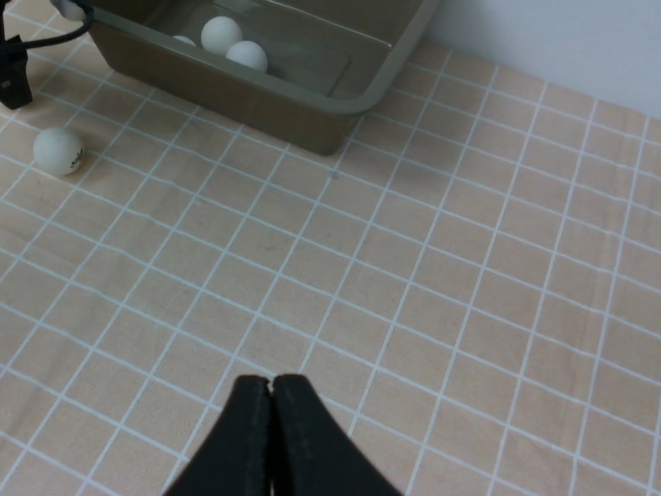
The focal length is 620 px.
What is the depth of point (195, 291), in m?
0.488
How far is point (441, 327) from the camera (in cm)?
47.6
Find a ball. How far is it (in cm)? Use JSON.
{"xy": [58, 149], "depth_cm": 51.6}
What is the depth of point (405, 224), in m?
0.525
